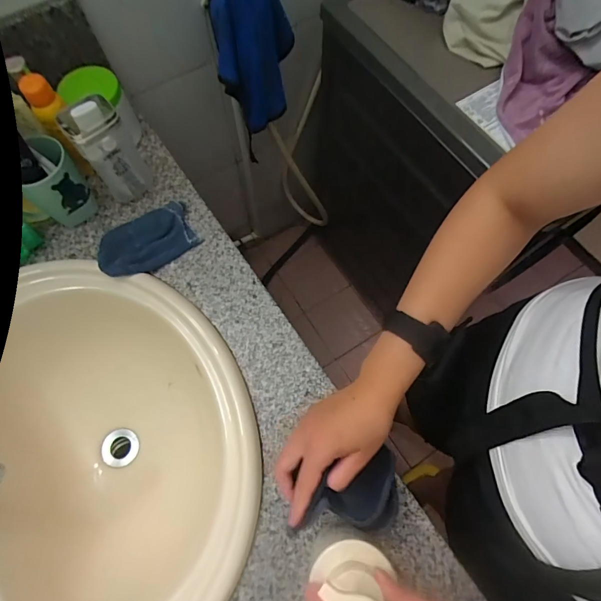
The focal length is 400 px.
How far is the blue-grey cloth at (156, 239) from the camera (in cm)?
59.4
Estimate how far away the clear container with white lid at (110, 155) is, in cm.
57.0
